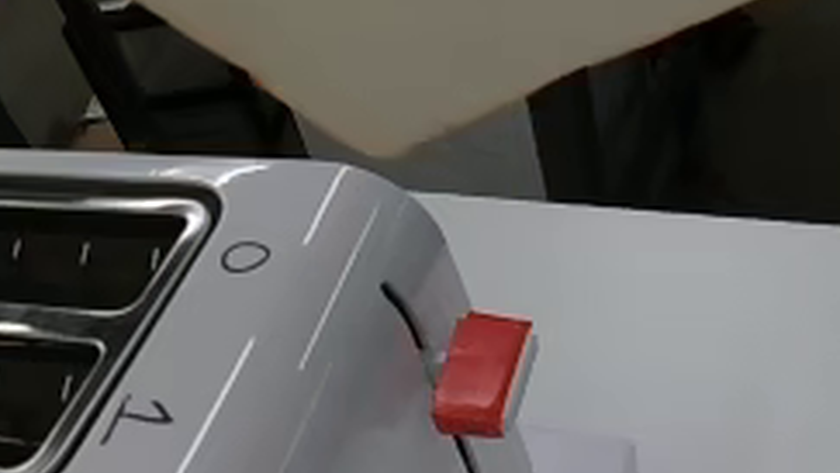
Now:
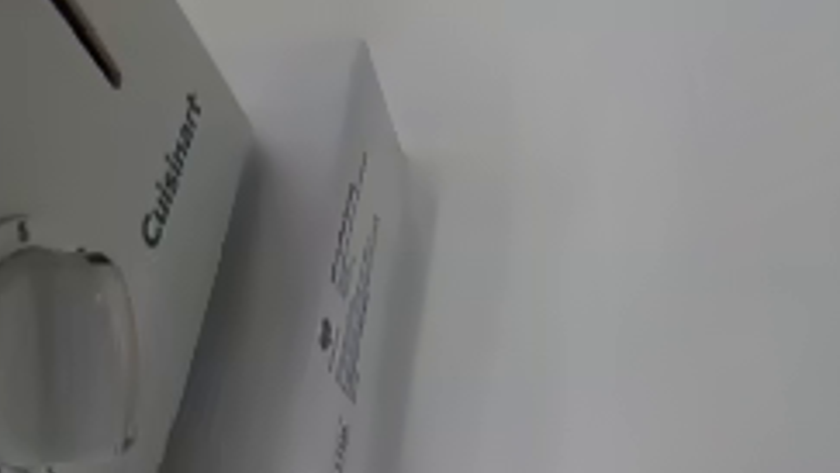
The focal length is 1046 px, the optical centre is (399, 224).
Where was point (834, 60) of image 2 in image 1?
out of view
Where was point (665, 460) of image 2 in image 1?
out of view
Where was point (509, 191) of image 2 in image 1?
out of view
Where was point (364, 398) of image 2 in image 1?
out of view
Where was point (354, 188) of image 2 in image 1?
out of view
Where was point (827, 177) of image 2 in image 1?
out of view
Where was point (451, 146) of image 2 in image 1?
out of view
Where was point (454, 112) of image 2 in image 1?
out of view
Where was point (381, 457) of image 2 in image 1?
out of view
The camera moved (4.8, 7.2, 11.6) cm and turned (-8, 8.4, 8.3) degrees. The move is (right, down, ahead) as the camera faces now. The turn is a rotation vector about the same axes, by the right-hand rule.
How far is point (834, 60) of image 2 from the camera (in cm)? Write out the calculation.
Same point in image 1: out of view, so can't triangulate
Estimated depth: about 33.4 cm
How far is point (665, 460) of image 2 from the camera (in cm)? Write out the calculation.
Same point in image 1: out of view, so can't triangulate
Estimated depth: about 27.2 cm
